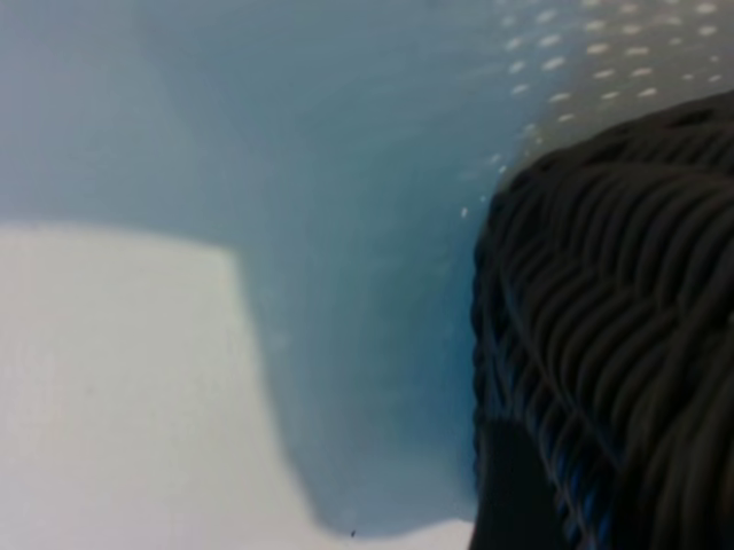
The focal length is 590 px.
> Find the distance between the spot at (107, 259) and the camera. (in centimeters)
Depth: 13.1 centimeters.
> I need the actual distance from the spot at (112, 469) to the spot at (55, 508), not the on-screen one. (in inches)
Roughly 0.7 inches.
